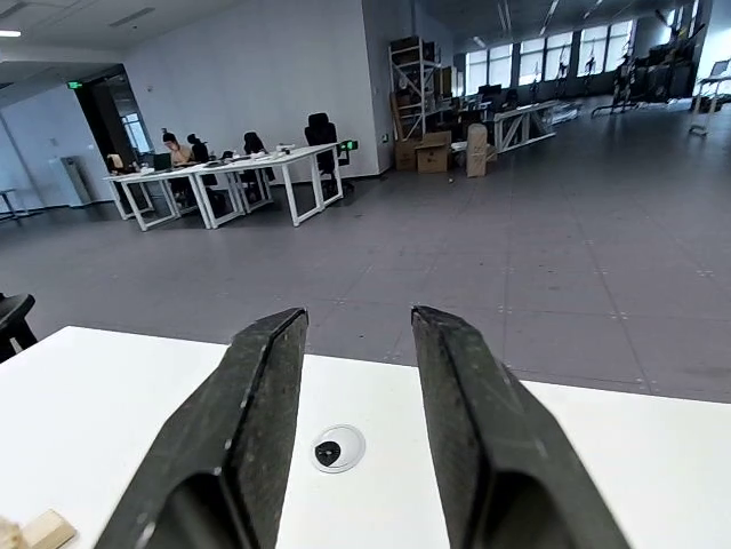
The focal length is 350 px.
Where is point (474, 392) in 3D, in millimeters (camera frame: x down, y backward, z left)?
(17, -61, -20)

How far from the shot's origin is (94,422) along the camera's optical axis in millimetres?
453

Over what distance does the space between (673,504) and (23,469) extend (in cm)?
65.7

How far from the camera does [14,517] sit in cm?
34.0

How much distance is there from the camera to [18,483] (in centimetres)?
38.0

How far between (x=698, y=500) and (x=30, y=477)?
0.656m

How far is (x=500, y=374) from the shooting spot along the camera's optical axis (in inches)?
2.54

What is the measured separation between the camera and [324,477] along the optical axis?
0.337 m

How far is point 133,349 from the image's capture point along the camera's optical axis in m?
0.598

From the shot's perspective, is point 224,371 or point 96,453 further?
point 96,453

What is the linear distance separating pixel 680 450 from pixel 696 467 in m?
0.018

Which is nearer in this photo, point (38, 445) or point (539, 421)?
point (539, 421)

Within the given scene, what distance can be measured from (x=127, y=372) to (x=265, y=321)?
585 millimetres

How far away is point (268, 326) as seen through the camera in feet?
0.256

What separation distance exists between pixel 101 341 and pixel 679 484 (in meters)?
0.826

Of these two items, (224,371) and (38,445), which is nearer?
(224,371)

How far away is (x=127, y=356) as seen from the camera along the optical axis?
0.582m

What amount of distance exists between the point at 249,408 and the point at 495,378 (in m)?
0.044

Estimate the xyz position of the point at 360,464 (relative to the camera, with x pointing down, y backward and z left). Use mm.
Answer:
(166, -343, 1)

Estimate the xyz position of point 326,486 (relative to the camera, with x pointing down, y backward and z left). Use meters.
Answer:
(0.179, -0.329, 0.034)

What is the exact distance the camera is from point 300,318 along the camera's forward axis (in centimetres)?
9.1
